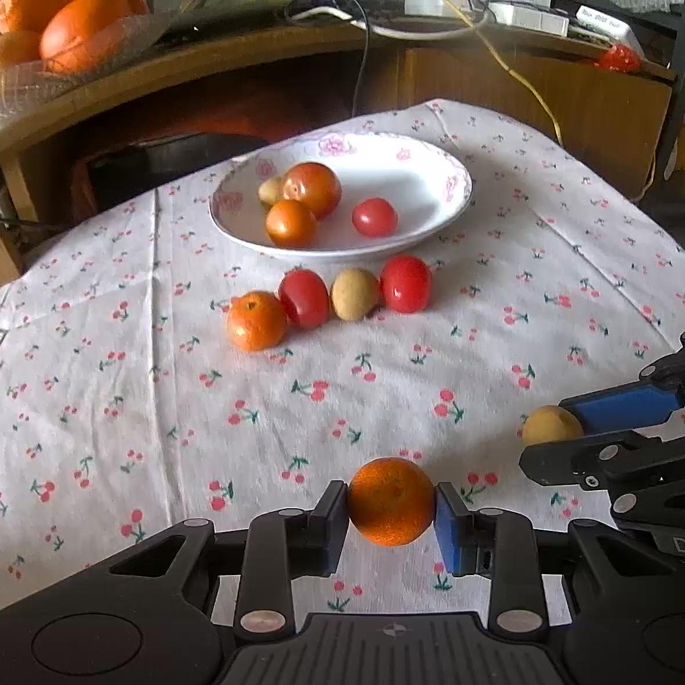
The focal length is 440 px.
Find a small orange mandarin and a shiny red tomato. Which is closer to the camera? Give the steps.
Small orange mandarin: at (391, 501), depth ≈ 14.1 cm
Shiny red tomato: at (374, 216), depth ≈ 25.8 cm
Comparison: 14.1 < 25.8
Answer: small orange mandarin
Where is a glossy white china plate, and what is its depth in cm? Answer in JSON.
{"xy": [435, 156], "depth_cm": 30.2}
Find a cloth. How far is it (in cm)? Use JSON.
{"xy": [103, 361], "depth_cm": 21.9}
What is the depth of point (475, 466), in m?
0.189
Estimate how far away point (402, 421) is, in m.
0.202
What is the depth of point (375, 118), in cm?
36.2
